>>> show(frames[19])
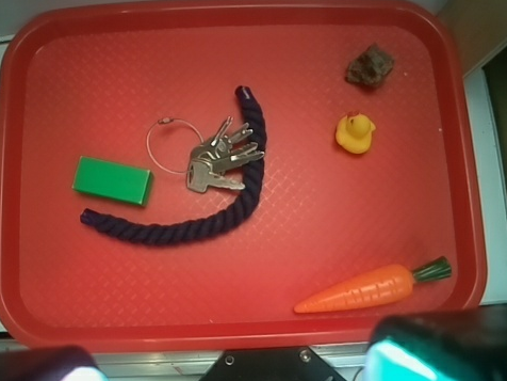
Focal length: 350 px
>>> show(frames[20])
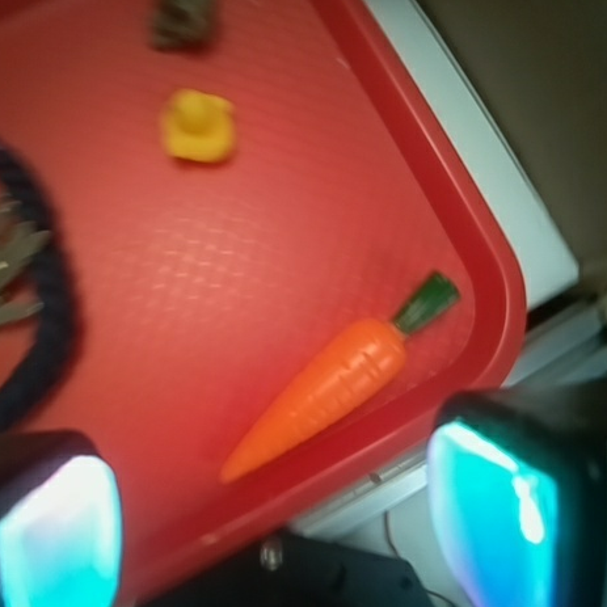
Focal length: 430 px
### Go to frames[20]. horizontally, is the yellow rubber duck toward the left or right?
left

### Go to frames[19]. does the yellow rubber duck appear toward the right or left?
right

